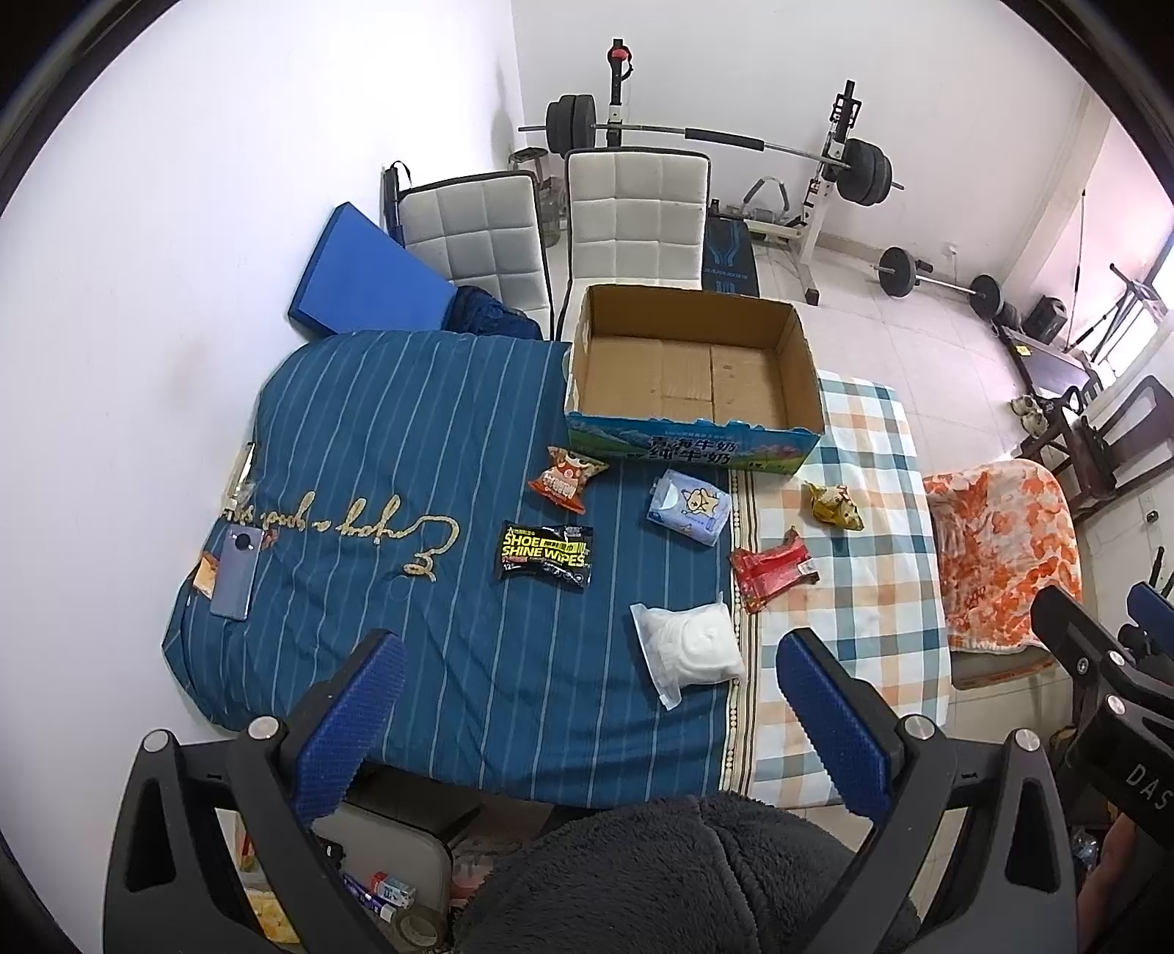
Point to an orange snack bag.

column 566, row 478

Give a pixel on a red wrapper, and its distance along the optical axis in cm.

column 773, row 569, 54.8 centimeters

Give the pixel coordinates of a white soft pack.

column 690, row 646

